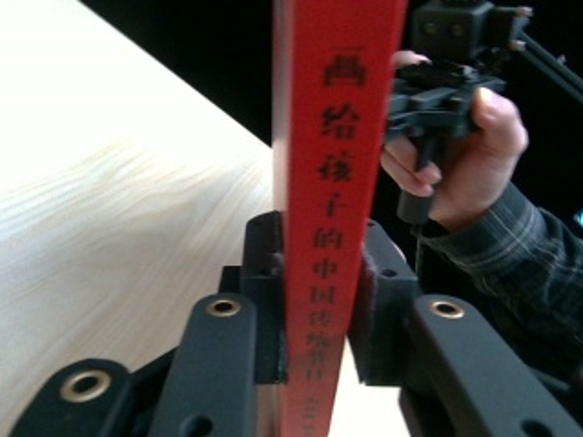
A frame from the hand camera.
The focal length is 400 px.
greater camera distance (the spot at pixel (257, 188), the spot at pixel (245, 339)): The spot at pixel (257, 188)
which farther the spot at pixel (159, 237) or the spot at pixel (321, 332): The spot at pixel (159, 237)
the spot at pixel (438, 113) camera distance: 229 millimeters
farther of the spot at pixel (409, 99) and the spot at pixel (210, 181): The spot at pixel (210, 181)
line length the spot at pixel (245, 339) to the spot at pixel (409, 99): 194 millimeters
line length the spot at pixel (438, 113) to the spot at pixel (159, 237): 199 millimeters
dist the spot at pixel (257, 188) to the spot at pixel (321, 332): 348 millimeters
